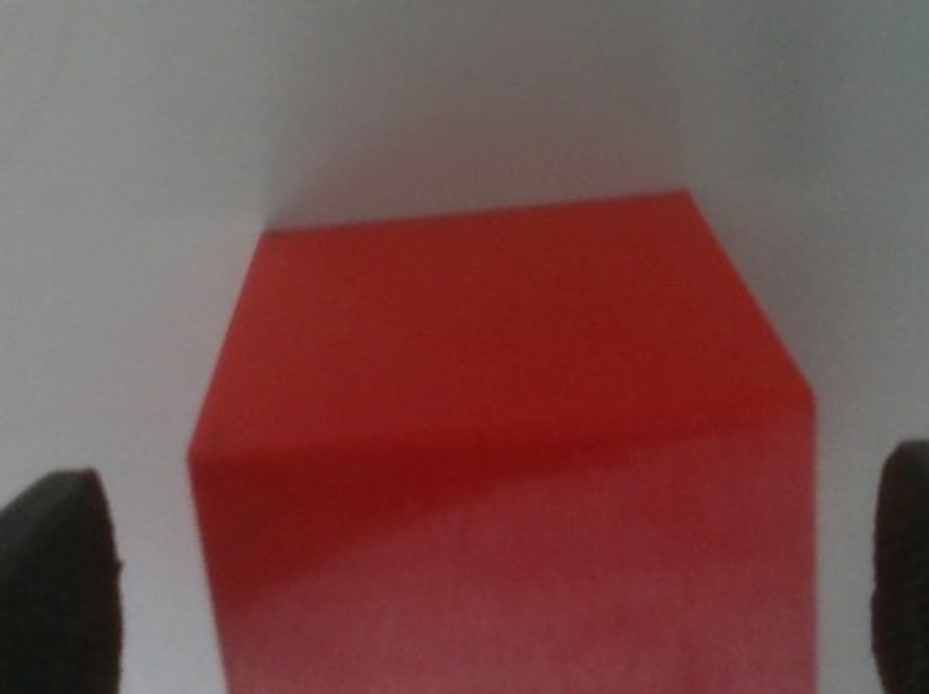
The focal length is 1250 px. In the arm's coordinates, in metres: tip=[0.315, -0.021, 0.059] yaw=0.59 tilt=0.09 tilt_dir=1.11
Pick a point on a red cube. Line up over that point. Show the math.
Red cube: at (508, 461)
Going straight down, the gripper lands at: (506, 562)
Gap right in the picture ≈ -0.001 m
Gap up in the picture ≈ 0.021 m
Picture right, in the arm's axes = (cos(yaw), sin(yaw)) = (cos(0.59), sin(0.59)) = (0.831, 0.556)
Picture up, in the arm's axes = (-sin(yaw), cos(yaw)) = (-0.556, 0.831)
Move = gap right × picture right + gap up × picture up = -0.001 × (0.831, 0.556) + 0.021 × (-0.556, 0.831) = (-0.013, 0.017) m
Goal = tip + move = (0.315, -0.021) + (-0.013, 0.017) = (0.302, -0.004) m
Distance to move = √((-0.013)² + 0.017²) = 0.021 m
Already lined up (within 0.02 m)? 0.021 ≥ 0.02, so no
